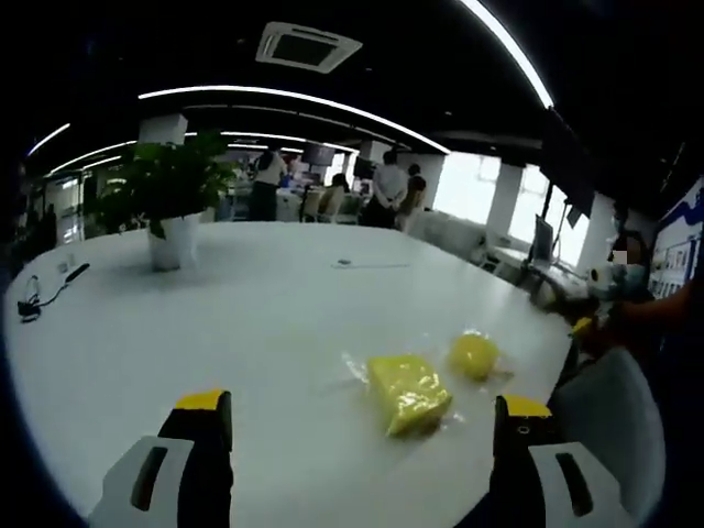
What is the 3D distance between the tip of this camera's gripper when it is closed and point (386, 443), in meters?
0.135

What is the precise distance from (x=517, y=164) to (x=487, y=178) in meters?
0.727

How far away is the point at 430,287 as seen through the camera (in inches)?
24.36

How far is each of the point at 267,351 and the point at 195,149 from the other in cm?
43.1

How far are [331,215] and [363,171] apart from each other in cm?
115.0

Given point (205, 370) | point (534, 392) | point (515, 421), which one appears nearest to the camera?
point (515, 421)

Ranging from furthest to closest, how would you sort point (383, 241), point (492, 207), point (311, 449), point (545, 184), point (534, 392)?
point (492, 207) → point (545, 184) → point (383, 241) → point (534, 392) → point (311, 449)

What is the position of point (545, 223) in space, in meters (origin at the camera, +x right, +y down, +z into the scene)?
(0.878, -0.294, 0.847)

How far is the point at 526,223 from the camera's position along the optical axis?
131.20 inches

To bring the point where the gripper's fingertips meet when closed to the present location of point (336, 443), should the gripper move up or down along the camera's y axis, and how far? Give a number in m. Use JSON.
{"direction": "down", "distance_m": 0.104}

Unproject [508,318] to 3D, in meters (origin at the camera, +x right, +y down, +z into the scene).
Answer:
(0.392, 0.091, 0.538)

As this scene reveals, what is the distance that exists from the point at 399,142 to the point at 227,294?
575.5 cm

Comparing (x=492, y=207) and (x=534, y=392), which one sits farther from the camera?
(x=492, y=207)

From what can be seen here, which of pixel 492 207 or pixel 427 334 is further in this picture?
pixel 492 207

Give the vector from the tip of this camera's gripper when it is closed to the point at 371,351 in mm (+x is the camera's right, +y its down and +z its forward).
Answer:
(14, 47, 208)

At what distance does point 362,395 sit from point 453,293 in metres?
0.461

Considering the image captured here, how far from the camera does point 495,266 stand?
2.086 m

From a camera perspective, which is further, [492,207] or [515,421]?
[492,207]

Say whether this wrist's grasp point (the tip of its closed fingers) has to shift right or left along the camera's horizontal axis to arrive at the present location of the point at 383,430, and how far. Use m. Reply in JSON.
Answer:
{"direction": "right", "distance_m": 0.023}

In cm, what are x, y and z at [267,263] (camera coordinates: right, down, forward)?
(-24.0, -5.3, 54.9)

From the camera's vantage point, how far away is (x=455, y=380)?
11.86 inches

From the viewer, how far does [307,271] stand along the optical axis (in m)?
0.554

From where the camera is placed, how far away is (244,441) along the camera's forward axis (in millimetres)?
162

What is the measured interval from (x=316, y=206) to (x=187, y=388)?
293.0 centimetres

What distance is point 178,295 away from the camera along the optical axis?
13.17 inches

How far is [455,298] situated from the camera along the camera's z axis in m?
0.589

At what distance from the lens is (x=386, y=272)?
0.661 metres
